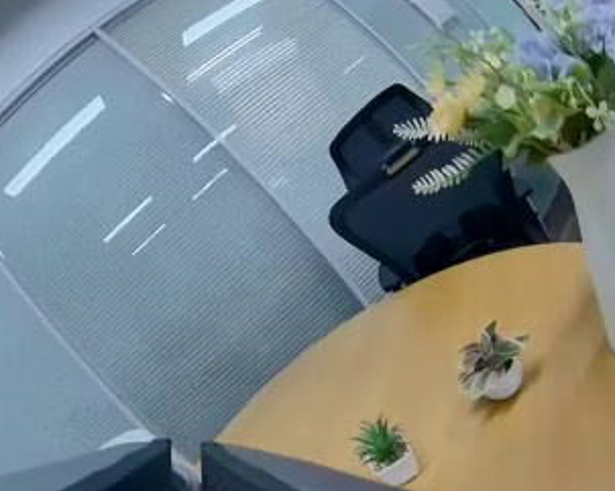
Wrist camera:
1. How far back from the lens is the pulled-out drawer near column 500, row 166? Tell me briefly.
I can't see the pulled-out drawer here.
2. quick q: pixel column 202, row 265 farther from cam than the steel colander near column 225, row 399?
The camera can't see the steel colander from here.
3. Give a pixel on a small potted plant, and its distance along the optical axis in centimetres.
column 381, row 447, 33.5 centimetres
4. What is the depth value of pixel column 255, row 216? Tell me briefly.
Maybe 127.3 centimetres.
